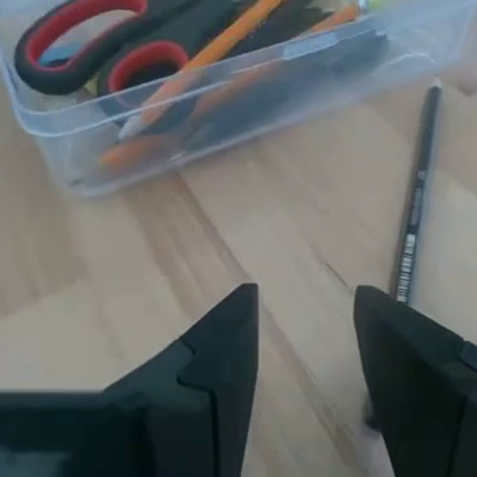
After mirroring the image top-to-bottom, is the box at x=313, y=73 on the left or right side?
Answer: right
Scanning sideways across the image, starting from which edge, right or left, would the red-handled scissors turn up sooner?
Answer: left
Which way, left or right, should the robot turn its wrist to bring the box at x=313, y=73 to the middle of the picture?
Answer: right
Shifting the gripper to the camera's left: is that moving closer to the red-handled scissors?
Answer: yes
